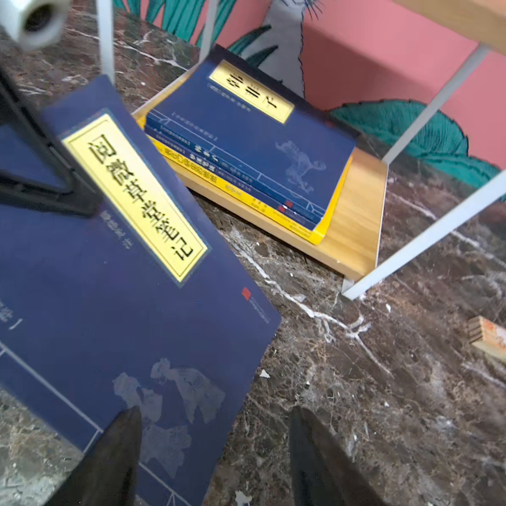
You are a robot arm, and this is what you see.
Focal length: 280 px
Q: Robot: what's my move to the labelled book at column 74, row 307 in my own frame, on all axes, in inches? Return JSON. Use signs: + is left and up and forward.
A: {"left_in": 2.4, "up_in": 0.5, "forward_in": 1.8}
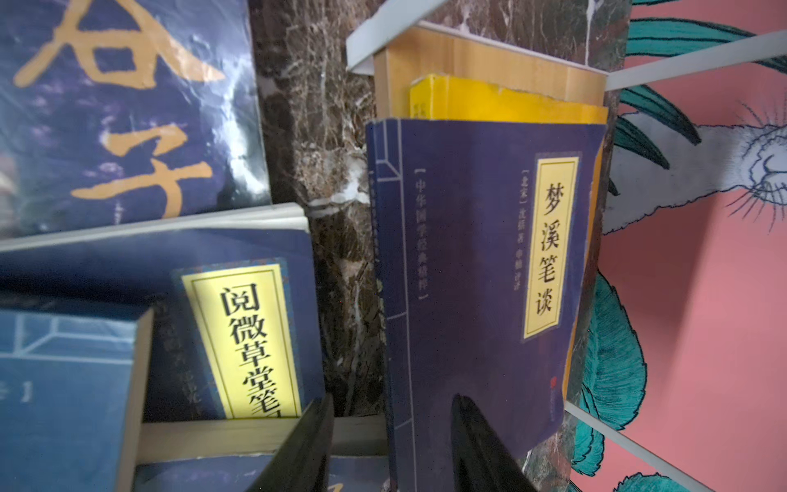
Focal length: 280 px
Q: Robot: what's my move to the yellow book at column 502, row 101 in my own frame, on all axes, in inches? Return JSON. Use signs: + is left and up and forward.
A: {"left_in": -2.1, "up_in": 3.5, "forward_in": 3.2}
